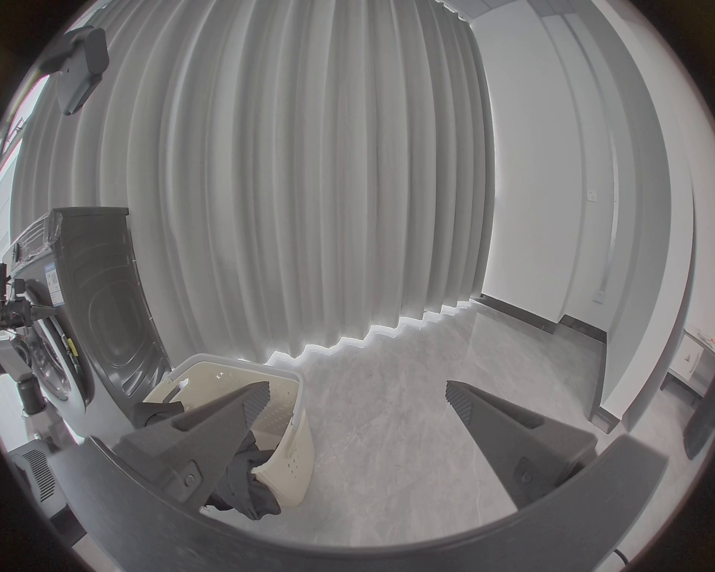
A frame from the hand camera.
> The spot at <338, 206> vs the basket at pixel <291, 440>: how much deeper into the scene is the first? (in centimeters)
56.5 cm
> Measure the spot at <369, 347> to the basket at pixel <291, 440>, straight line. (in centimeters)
82.3 cm
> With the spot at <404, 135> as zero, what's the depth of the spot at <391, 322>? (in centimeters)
37.3 cm
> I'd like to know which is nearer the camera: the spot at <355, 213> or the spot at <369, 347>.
the spot at <355, 213>
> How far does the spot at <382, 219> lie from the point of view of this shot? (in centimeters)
100.5 cm
